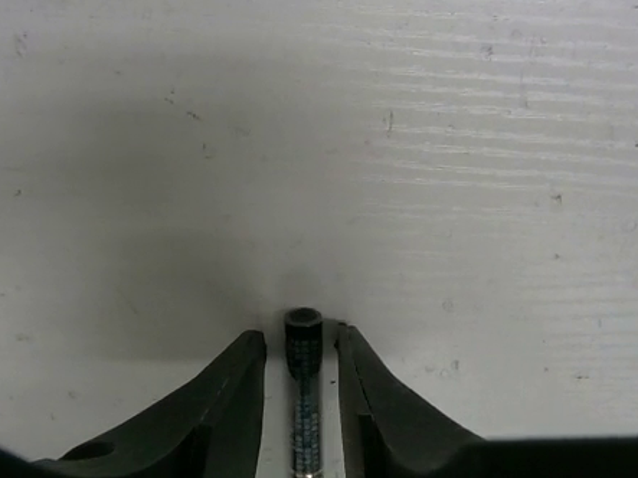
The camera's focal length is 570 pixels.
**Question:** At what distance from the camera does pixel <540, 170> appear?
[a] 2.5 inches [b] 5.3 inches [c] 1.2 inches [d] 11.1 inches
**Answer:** b

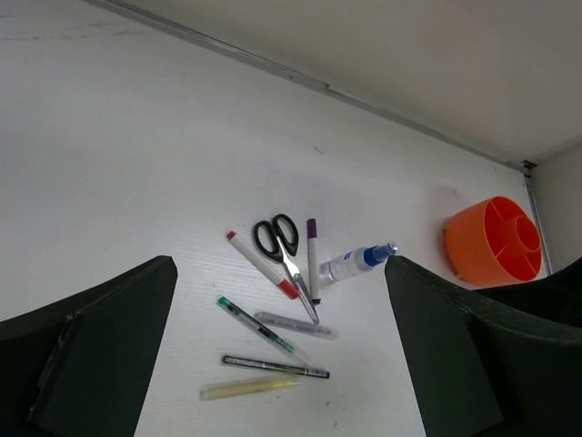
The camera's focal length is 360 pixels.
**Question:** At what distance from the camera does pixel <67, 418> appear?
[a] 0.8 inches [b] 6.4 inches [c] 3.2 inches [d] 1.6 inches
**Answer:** c

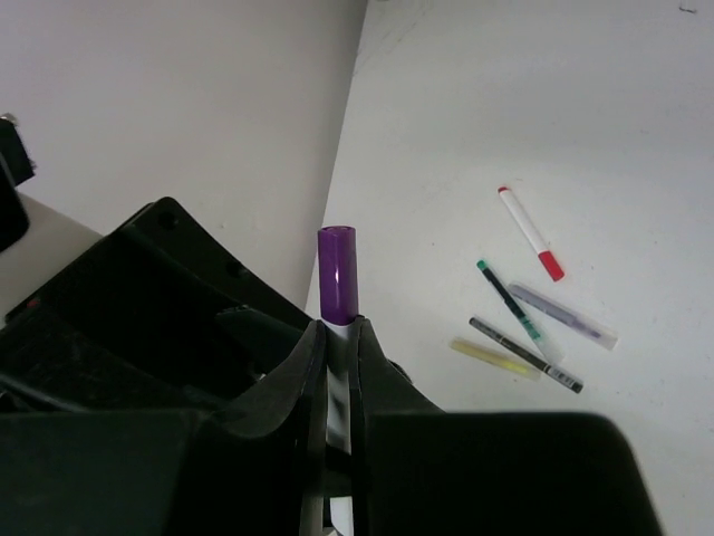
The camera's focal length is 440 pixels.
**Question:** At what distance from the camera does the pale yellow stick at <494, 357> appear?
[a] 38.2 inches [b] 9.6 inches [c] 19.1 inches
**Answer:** c

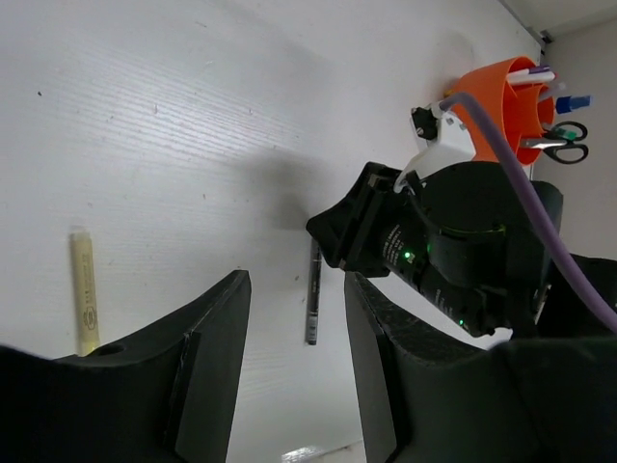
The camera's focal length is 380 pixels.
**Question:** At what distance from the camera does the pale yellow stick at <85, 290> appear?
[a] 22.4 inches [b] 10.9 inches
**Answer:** b

